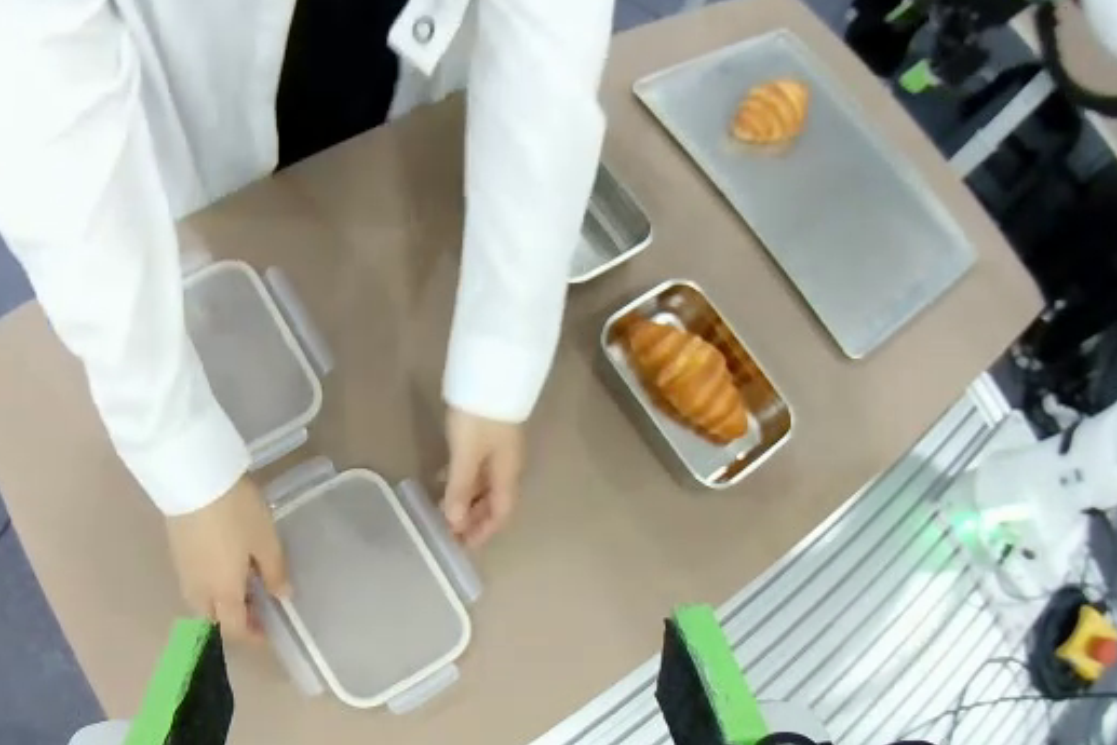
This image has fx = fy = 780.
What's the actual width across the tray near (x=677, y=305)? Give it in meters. 0.189 m
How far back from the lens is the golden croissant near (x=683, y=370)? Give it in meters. 0.697 m
